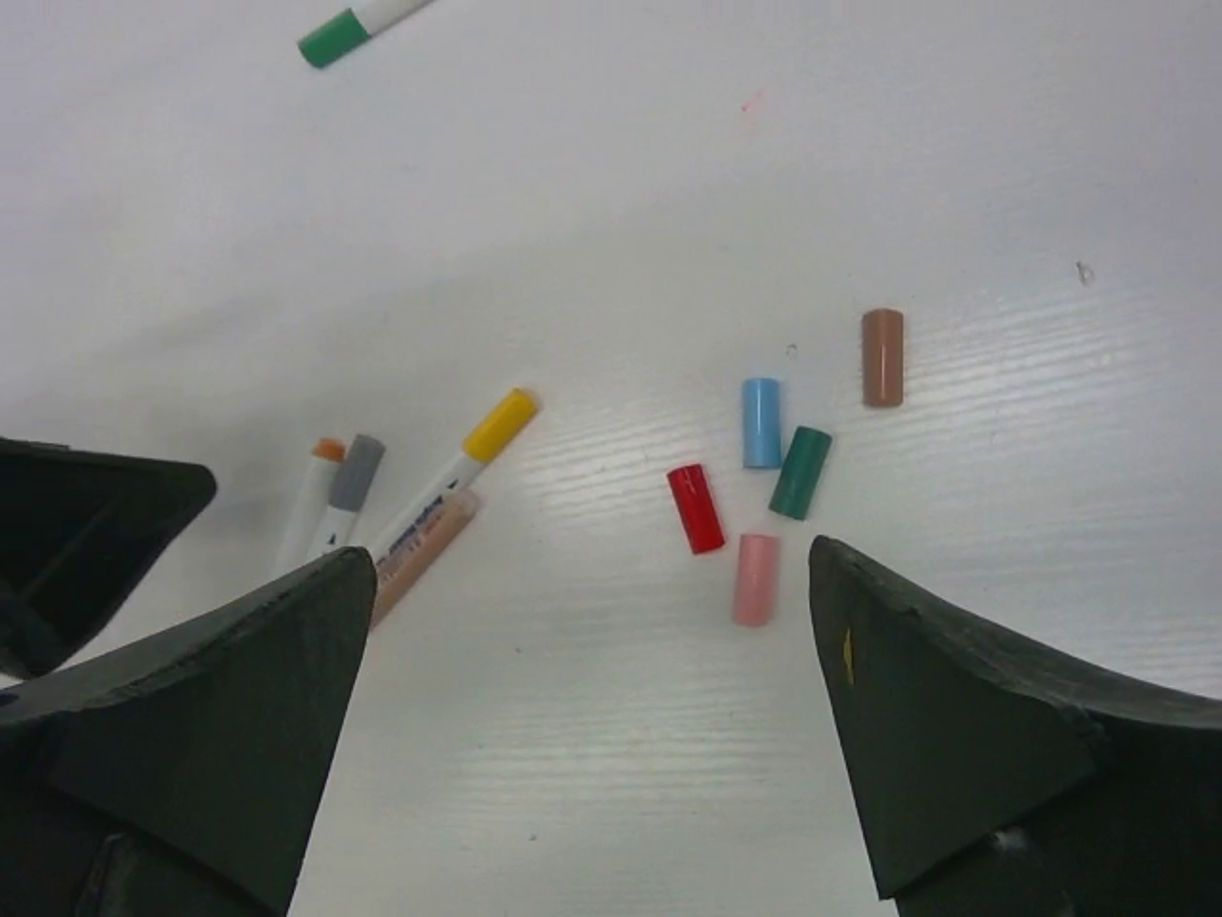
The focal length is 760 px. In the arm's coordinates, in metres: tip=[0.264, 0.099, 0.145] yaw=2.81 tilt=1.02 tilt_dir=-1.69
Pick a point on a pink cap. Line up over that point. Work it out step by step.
Pink cap: at (757, 549)
Where the gripper would land: (713, 554)
Gap right in the image ~ 0.015 m
Gap up in the image ~ 0.002 m
Image right, in the arm's axes = (cos(yaw), sin(yaw)) = (cos(2.81), sin(2.81)) = (-0.946, 0.326)
Image up, in the arm's axes = (-sin(yaw), cos(yaw)) = (-0.326, -0.946)
Move = gap right * image right + gap up * image up = 0.015 * (-0.946, 0.326) + 0.002 * (-0.326, -0.946) = (-0.015, 0.003) m
Goal = tip + move = (0.264, 0.099) + (-0.015, 0.003) = (0.249, 0.102) m
Length of the move = sqrt((-0.015)**2 + 0.003**2) = 0.015 m
Lined up before moving (within 0.02 m)? 0.015 < 0.02, so yes
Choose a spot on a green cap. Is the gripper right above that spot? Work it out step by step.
Green cap: at (808, 449)
Where the gripper would land: (713, 554)
Gap right in the image ~ 0.034 m
Gap up in the image ~ 0.034 m
Image right, in the arm's axes = (cos(yaw), sin(yaw)) = (cos(2.81), sin(2.81)) = (-0.946, 0.326)
Image up, in the arm's axes = (-sin(yaw), cos(yaw)) = (-0.326, -0.946)
Move = gap right * image right + gap up * image up = 0.034 * (-0.946, 0.326) + 0.034 * (-0.326, -0.946) = (-0.043, -0.021) m
Goal = tip + move = (0.264, 0.099) + (-0.043, -0.021) = (0.221, 0.078) m
Length of the move = sqrt((-0.043)**2 + (-0.021)**2) = 0.048 m
Lined up (within 0.02 m)? 0.048 >= 0.02, so no
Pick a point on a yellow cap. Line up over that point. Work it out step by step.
Yellow cap: at (510, 415)
Where the gripper would land: (713, 554)
Gap right in the image ~ -0.074 m
Gap up in the image ~ 0.053 m
Image right, in the arm's axes = (cos(yaw), sin(yaw)) = (cos(2.81), sin(2.81)) = (-0.946, 0.326)
Image up, in the arm's axes = (-sin(yaw), cos(yaw)) = (-0.326, -0.946)
Move = gap right * image right + gap up * image up = -0.074 * (-0.946, 0.326) + 0.053 * (-0.326, -0.946) = (0.053, -0.074) m
Goal = tip + move = (0.264, 0.099) + (0.053, -0.074) = (0.317, 0.025) m
Length of the move = sqrt(0.053**2 + (-0.074)**2) = 0.091 m
Lined up before moving (within 0.02 m)? 0.091 >= 0.02, so no
